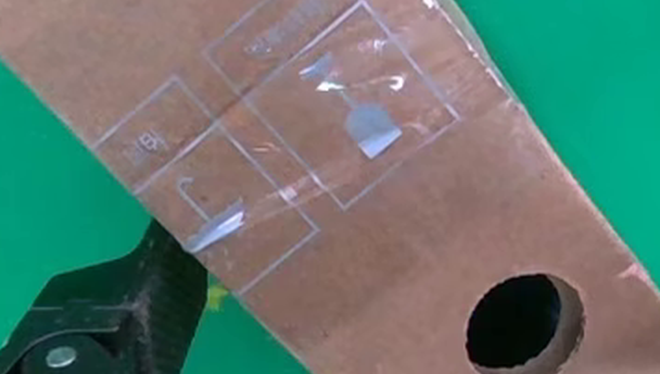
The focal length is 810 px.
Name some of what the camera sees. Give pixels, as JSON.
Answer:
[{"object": "box", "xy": [358, 226]}]

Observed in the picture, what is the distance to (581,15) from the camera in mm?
360

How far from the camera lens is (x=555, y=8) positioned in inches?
14.14

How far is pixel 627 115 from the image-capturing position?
37.8 cm

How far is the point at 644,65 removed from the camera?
1.212ft

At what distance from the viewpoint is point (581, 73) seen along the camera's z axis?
37.0 cm
